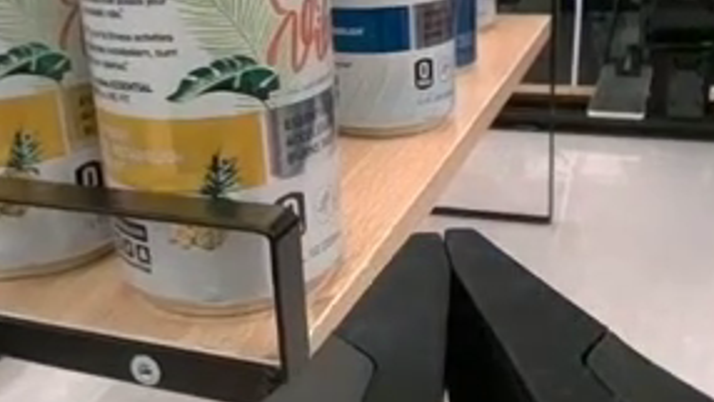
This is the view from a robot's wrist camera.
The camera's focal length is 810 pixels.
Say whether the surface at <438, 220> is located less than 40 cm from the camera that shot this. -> No.
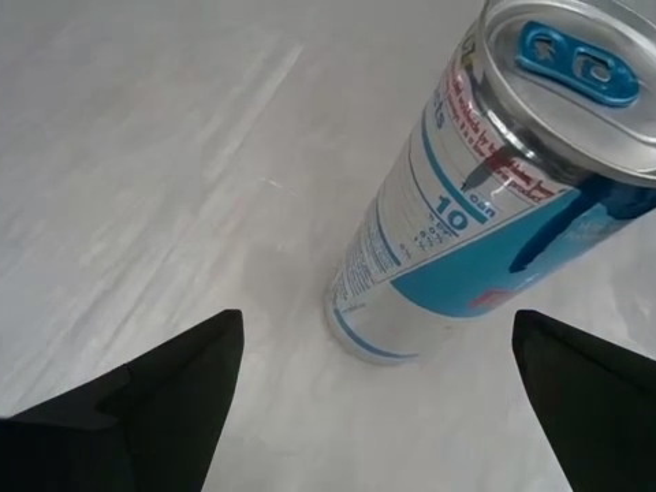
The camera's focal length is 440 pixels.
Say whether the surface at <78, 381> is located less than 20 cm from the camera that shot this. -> Yes.
